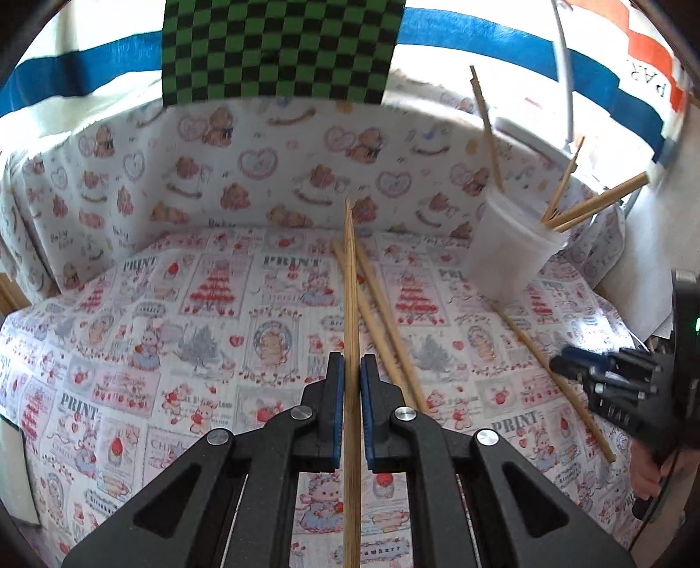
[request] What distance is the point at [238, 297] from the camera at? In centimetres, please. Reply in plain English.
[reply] Measured from the camera, the point at [238, 297] is 20.8 centimetres away.
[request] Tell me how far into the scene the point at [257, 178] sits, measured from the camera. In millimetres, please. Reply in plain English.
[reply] The point at [257, 178] lies at roughly 224 millimetres from the camera.
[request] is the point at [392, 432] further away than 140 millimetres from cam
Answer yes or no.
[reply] No
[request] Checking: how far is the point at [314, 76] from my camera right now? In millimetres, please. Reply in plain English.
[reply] The estimated depth of the point at [314, 76] from the camera is 146 millimetres.
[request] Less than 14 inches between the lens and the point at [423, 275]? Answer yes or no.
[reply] Yes
